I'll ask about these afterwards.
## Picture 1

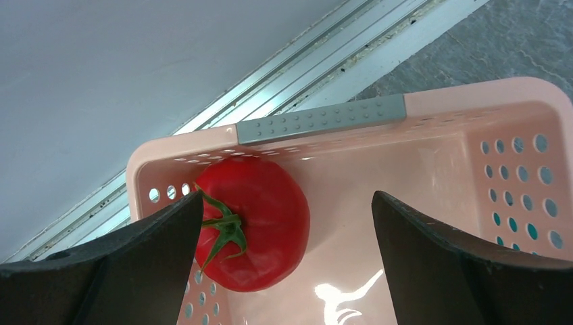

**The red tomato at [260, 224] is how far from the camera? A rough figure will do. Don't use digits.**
sixteen centimetres

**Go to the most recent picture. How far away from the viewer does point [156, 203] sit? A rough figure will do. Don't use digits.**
sixteen centimetres

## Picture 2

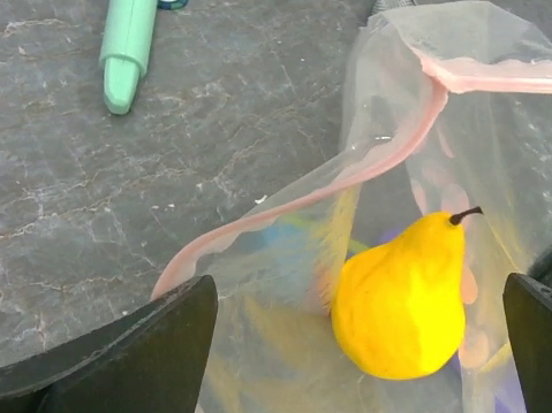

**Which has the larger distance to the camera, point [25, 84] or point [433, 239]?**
point [25, 84]

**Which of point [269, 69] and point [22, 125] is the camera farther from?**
point [269, 69]

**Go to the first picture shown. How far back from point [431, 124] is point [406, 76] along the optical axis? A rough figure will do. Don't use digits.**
five centimetres

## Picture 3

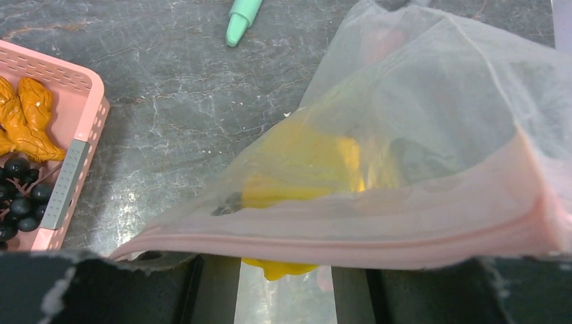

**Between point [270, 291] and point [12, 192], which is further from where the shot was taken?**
point [270, 291]

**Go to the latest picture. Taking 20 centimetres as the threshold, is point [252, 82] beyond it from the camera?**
yes

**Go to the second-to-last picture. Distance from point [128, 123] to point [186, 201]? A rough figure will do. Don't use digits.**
seven centimetres

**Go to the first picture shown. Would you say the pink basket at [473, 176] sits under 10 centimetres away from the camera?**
no

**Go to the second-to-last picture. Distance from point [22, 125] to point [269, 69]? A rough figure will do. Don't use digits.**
nineteen centimetres

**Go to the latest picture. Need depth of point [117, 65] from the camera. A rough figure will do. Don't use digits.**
thirty-five centimetres

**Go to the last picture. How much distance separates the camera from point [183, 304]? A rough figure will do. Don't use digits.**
six centimetres

